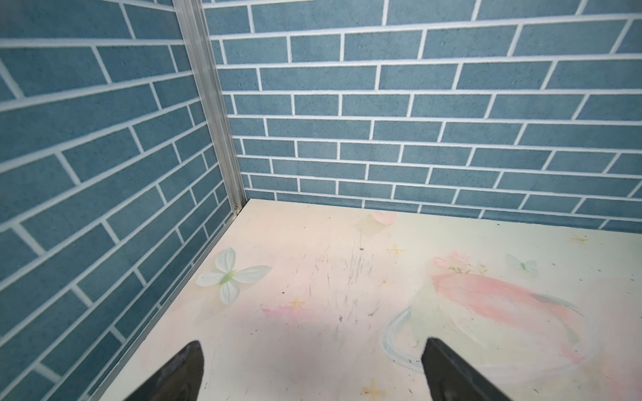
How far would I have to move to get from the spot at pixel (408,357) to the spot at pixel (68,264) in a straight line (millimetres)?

412 millimetres.

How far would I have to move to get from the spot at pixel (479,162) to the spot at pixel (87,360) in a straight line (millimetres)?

677 millimetres.

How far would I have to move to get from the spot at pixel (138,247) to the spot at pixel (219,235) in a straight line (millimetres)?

198 millimetres.

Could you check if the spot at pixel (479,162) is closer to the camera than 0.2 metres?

No.

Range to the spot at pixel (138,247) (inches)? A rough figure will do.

14 inches.

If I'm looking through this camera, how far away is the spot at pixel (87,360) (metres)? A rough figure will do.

0.29 metres.

